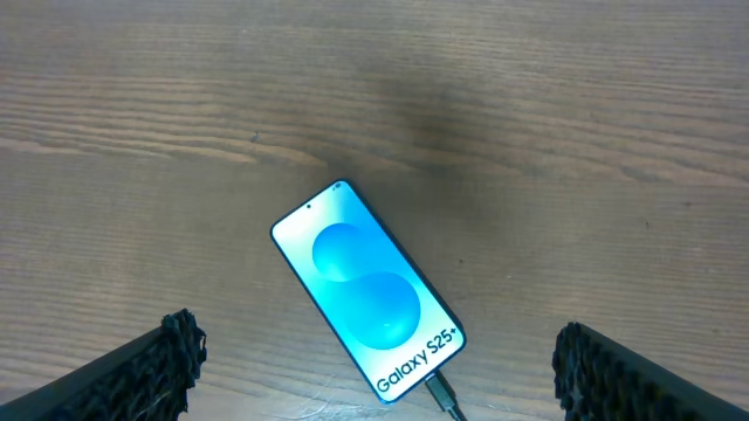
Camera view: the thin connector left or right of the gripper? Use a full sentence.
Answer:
Aligning the TCP with the thin connector requires a shift to the right.
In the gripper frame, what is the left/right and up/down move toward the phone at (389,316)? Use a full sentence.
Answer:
Aligning the claw with the phone at (389,316) in the gripper's frame takes 0.009 m right and 0.114 m down.
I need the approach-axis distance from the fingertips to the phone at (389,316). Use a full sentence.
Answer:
The gripper's remaining advance to be level with the phone is 0.138 m.
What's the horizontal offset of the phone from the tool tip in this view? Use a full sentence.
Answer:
Centering the tool tip on the phone calls for a sideways translation of 0.009 m right.
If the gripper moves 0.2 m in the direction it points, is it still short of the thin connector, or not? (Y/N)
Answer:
N
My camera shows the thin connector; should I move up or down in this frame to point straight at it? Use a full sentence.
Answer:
To point right at the thin connector, the image-frame shift for the gripper is down.
